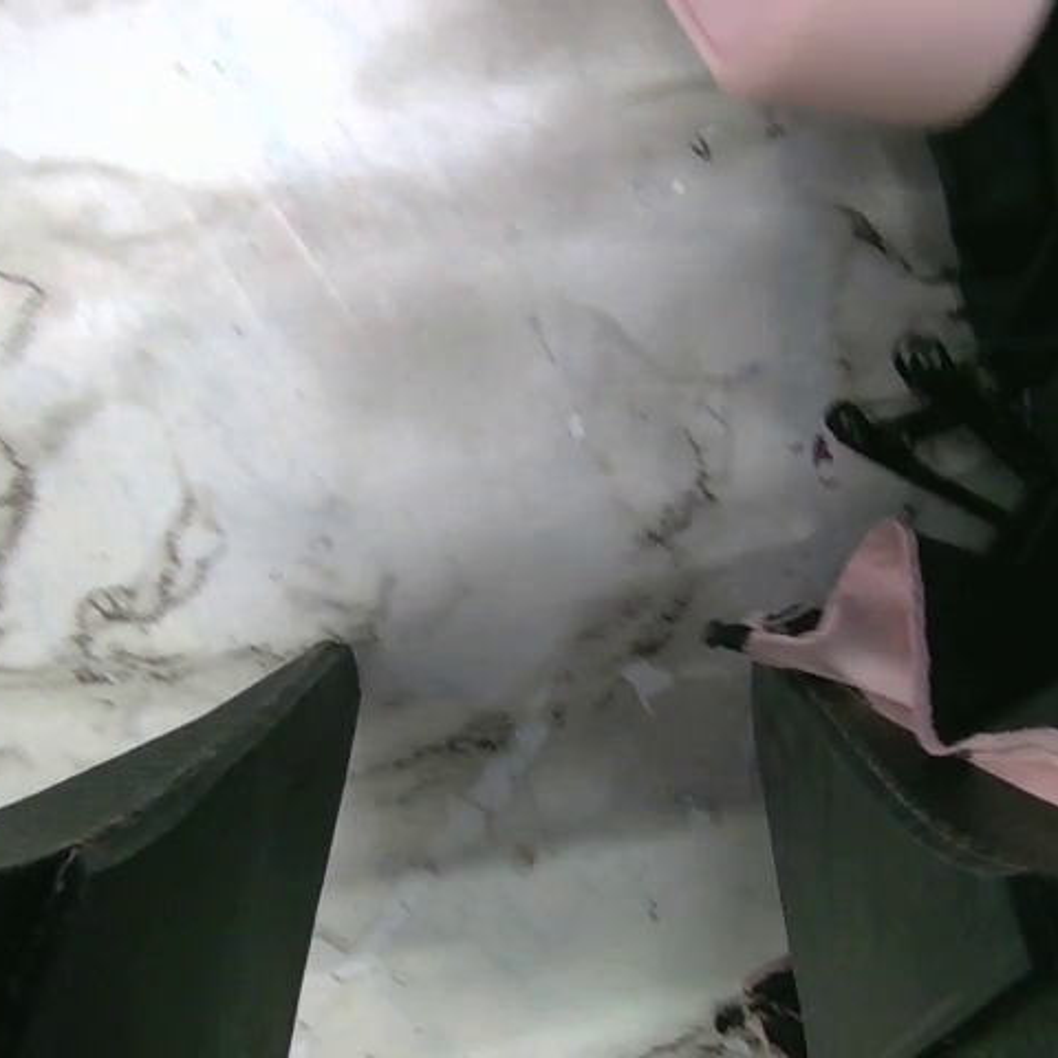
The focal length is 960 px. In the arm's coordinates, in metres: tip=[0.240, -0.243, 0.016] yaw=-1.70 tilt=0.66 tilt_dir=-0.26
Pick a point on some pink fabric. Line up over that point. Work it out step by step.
Pink fabric: at (862, 649)
Where the gripper would land: (546, 646)
Error right in the image ≈ 0.040 m
Error up in the image ≈ 0.009 m
Image right, in the arm's axes = (cos(yaw), sin(yaw)) = (cos(-1.70), sin(-1.70)) = (-0.129, -0.992)
Image up, in the arm's axes = (-sin(yaw), cos(yaw)) = (0.992, -0.129)
Move = error right × image right + error up × image up = 0.040 × (-0.129, -0.992) + 0.009 × (0.992, -0.129) = (0.004, -0.041) m
New position = tip + move = (0.240, -0.243) + (0.004, -0.041) = (0.244, -0.284) m
Length of the move = √(0.004² + (-0.041)²) = 0.041 m
Already lined up (within 0.02 m)? 0.041 ≥ 0.02, so no
